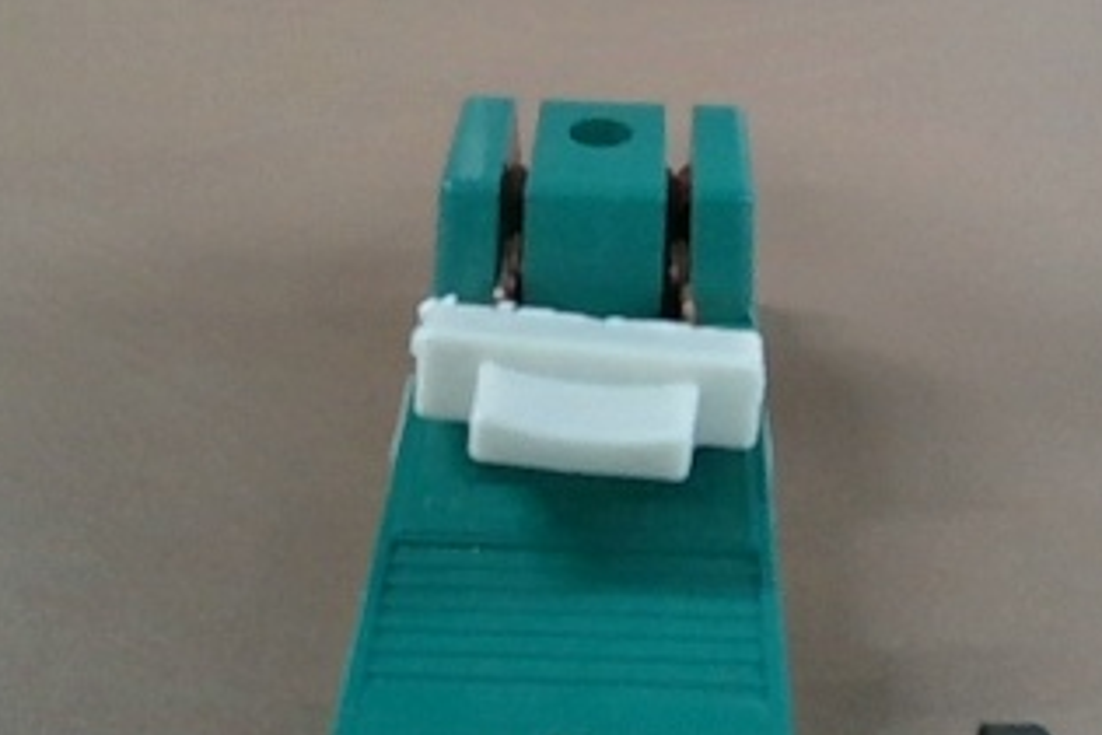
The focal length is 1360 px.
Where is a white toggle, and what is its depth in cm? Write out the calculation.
Pixel: (582, 390)
Opposite edges: (418, 377), (759, 411)
Size in pixels = sqrt((759 - 418)^2 + (411 - 377)^2) = 343 px
True size: about 3.7 cm
Depth = focal length * true size / size in pixels = 1360 * 3.7 / 343 = 14.7 cm
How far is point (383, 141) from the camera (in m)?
0.286
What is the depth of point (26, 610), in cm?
17.3
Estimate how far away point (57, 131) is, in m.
0.285
